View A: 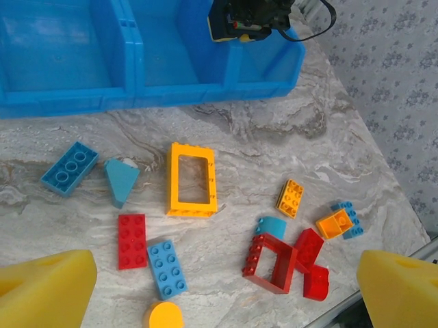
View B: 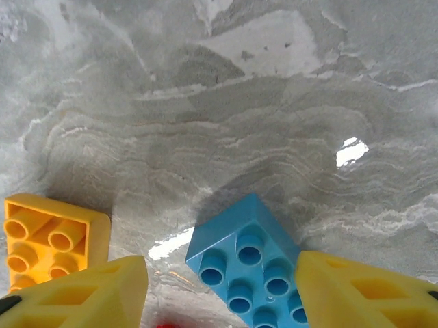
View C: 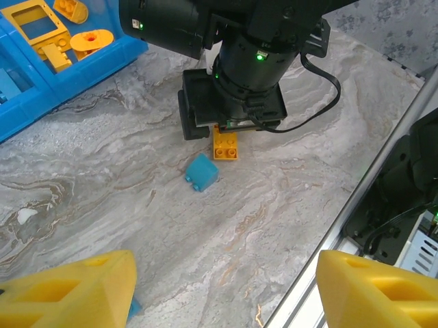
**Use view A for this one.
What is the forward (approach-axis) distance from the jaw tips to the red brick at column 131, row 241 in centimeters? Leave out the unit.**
17.7

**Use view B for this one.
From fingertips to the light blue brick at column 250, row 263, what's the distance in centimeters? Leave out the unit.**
1.0

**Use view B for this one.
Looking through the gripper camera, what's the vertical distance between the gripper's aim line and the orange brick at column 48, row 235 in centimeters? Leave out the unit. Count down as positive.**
-0.6

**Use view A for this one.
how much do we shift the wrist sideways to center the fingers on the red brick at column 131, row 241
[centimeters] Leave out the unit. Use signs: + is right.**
-11.1

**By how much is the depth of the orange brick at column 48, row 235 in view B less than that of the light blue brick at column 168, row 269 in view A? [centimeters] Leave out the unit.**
22.0

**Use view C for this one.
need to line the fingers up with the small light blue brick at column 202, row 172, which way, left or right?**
left

